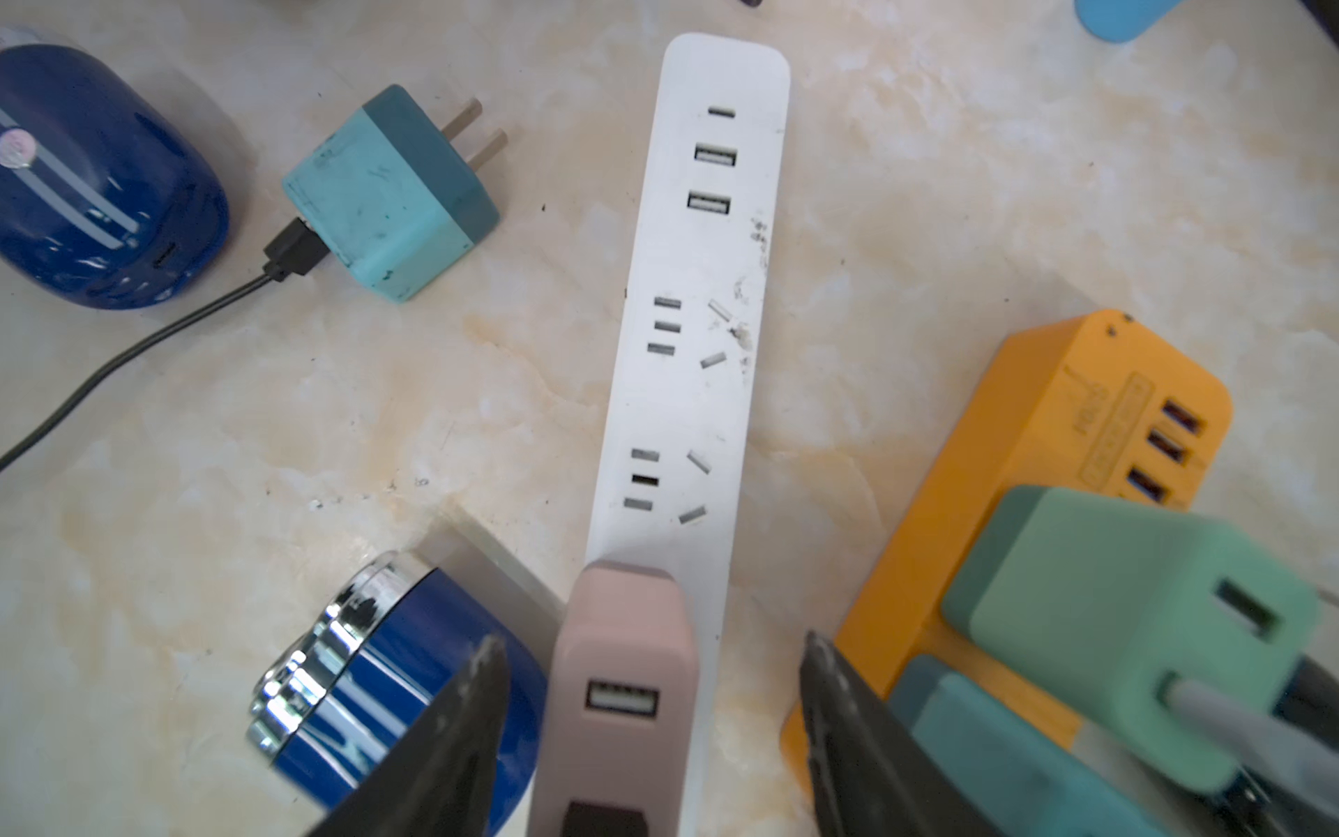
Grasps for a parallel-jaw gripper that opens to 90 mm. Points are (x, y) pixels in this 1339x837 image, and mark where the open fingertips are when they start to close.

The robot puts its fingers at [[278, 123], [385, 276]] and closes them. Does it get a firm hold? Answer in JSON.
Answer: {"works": false, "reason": "finger_hits_object"}

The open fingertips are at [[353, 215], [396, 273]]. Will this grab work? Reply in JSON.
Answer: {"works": false, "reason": "too_narrow"}

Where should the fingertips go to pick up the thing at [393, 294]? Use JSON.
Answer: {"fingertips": [[363, 355], [428, 78]]}

